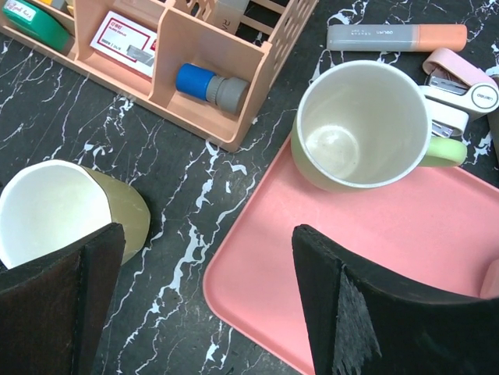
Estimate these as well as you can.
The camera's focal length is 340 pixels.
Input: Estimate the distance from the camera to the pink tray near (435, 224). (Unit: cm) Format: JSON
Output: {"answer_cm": 29.4}
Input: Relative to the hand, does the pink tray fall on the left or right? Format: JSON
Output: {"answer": "right"}
